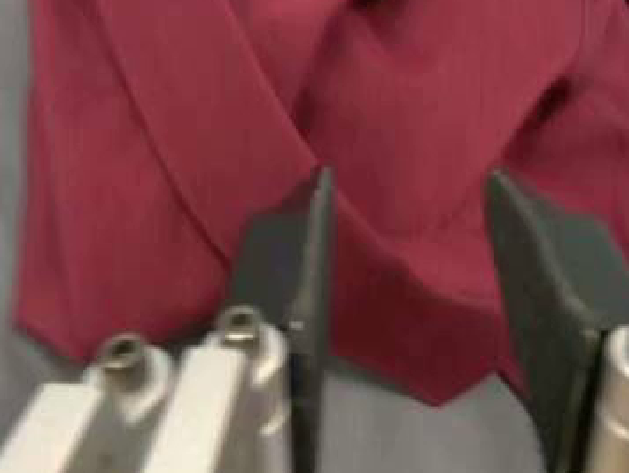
Give the 3D distance separating the spot at pixel (296, 162) and the spot at pixel (394, 312).
=> 56 mm
The spot at pixel (153, 128) — depth?
=> 178 mm
distance camera the spot at pixel (82, 255)
=> 172 mm
Compute the depth of the spot at pixel (459, 209) in camera coordinates.
=> 212 mm
How far from the camera would you say the spot at pixel (394, 312) is?
=> 195 mm
what depth is the spot at pixel (232, 406) at
=> 76 mm
From the camera's viewpoint, is the spot at pixel (296, 162) closer in than the spot at pixel (539, 16)? (Y/N)
=> Y
